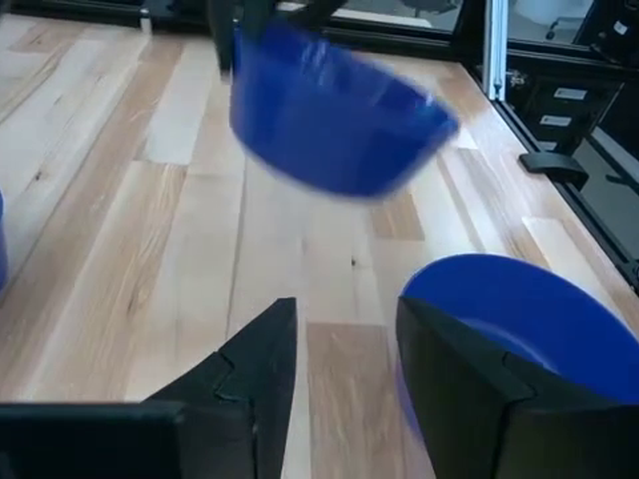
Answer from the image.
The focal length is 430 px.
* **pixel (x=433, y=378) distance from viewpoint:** 83 millimeters
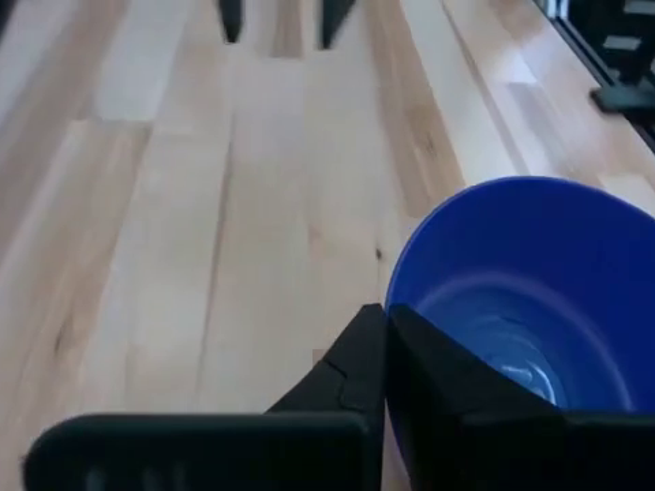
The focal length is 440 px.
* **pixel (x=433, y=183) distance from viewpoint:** 253 millimeters
